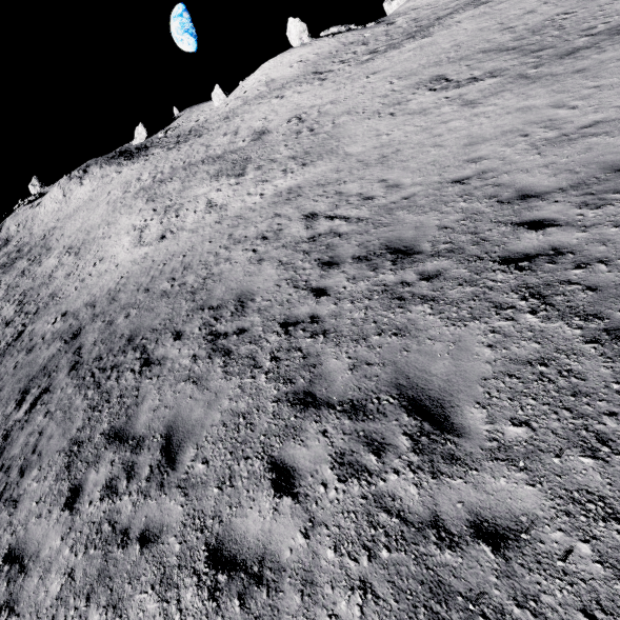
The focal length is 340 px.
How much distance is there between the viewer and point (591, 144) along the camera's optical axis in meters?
7.21

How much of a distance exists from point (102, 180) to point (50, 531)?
51444 millimetres

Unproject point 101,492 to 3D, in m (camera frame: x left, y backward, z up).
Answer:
(3.41, -5.38, -2.98)

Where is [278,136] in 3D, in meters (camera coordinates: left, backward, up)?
(2.14, -22.68, 11.60)

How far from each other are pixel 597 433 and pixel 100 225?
34.4 m

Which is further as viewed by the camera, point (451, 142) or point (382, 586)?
point (451, 142)

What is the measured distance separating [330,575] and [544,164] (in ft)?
28.1

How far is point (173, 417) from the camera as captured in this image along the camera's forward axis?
241 inches

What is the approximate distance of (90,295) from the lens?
54.6ft

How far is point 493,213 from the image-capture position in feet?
22.4

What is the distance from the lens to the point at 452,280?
5.74 metres

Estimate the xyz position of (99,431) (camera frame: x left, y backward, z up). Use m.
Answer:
(4.38, -6.86, -2.52)

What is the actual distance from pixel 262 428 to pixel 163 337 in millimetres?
5474

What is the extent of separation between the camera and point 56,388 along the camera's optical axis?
9517 mm

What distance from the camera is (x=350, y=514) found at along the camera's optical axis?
348cm

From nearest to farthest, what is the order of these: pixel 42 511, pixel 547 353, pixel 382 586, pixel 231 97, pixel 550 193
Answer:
pixel 382 586 → pixel 547 353 → pixel 42 511 → pixel 550 193 → pixel 231 97

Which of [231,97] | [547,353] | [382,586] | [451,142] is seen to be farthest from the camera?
[231,97]

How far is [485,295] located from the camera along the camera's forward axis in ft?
16.8

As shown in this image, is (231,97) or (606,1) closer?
(606,1)

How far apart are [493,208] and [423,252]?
5.55ft

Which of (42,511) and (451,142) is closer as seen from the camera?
(42,511)

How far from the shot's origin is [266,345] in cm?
664

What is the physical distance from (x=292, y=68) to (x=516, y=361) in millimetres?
44847
